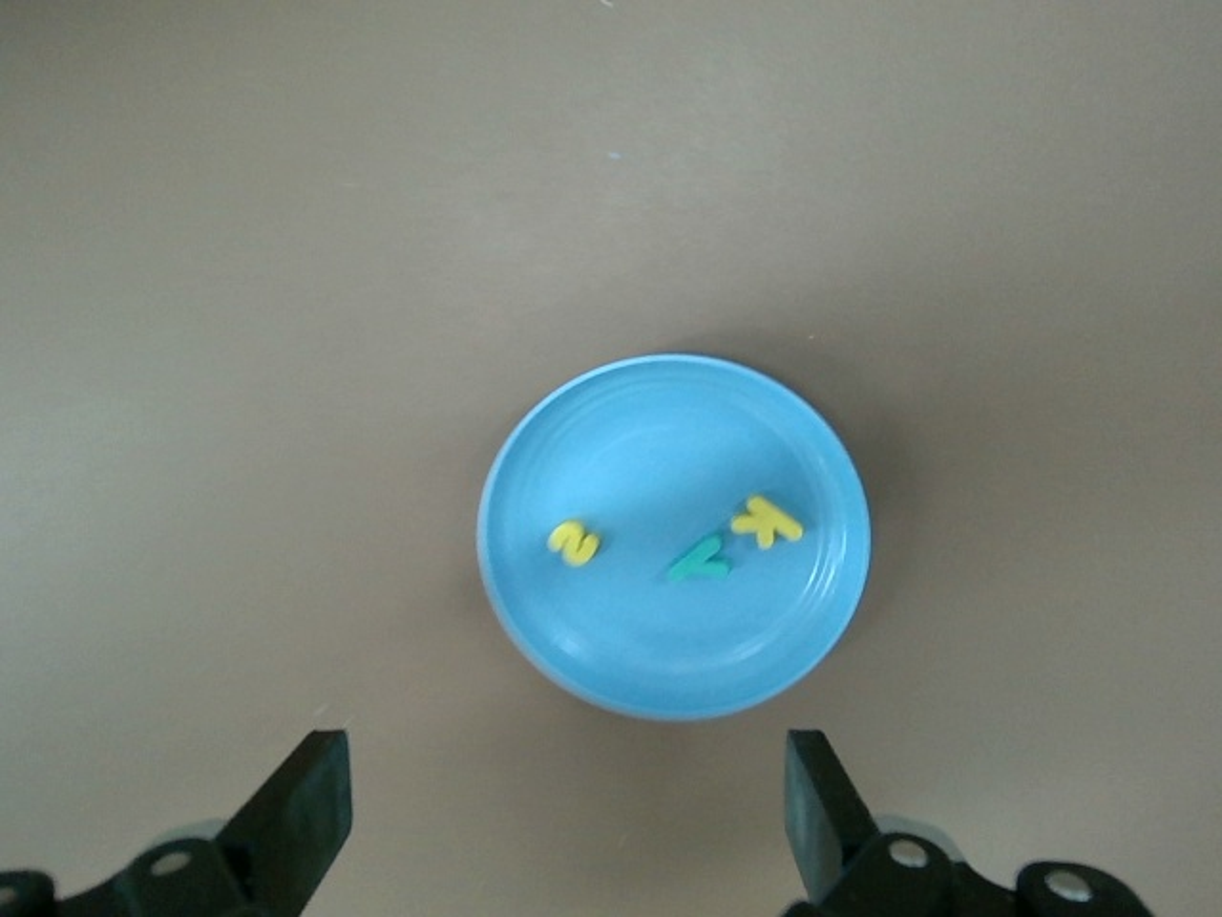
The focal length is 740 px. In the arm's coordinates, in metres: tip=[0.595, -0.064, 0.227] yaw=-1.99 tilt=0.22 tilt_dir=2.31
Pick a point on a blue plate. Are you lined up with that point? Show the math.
Blue plate: pixel (652, 449)
Spot straight below the gripper: (636, 458)
Offset right in the picture: about 0.008 m
Offset up in the picture: about 0.005 m
Picture right, in the arm's axes = (cos(yaw), sin(yaw)) = (cos(-1.99), sin(-1.99)) = (-0.407, -0.913)
Picture up, in the arm's axes = (-sin(yaw), cos(yaw)) = (0.913, -0.407)
Move = offset right * picture right + offset up * picture up = 0.008 * (-0.407, -0.913) + 0.005 * (0.913, -0.407) = (0.001, -0.009) m
Target = tip + move = (0.595, -0.064) + (0.001, -0.009) = (0.596, -0.073) m
Length of the move = sqrt(0.001^2 + (-0.009)^2) = 0.009 m
Lined up (within 0.02 m)? 0.009 < 0.02, so yes
